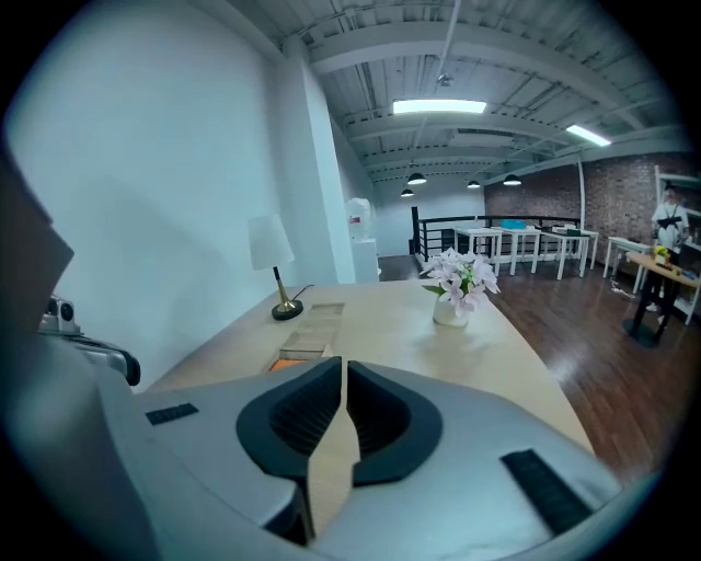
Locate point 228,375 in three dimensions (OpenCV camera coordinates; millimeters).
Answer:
(-320, 256, 339)

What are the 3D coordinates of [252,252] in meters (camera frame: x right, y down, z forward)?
(-0.338, -0.088, 0.521)

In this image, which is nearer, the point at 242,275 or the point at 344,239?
the point at 242,275

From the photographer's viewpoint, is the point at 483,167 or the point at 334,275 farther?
the point at 483,167

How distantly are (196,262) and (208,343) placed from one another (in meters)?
0.303

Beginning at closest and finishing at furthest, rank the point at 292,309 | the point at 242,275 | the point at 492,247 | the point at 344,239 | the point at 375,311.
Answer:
1. the point at 375,311
2. the point at 292,309
3. the point at 242,275
4. the point at 344,239
5. the point at 492,247

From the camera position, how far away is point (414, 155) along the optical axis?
11.358 feet

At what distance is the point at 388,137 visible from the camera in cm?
286.1

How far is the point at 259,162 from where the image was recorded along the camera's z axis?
0.758m

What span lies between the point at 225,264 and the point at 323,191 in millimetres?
768

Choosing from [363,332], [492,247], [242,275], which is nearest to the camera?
[363,332]

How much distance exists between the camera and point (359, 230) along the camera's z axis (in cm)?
172.6

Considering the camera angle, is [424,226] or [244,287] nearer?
[244,287]

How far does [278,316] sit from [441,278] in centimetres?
55.8

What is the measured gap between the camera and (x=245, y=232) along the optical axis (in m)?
0.714

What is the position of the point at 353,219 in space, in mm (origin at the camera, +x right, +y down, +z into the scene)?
(34, -615, 1686)

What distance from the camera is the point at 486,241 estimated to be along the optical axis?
9.128 feet

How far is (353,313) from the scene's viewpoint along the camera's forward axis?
0.568m

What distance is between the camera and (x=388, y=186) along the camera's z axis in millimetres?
4676

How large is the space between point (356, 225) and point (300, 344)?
5.075ft

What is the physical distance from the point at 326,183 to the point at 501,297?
2305mm

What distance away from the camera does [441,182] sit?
4287 mm

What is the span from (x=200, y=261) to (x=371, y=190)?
505.3 centimetres
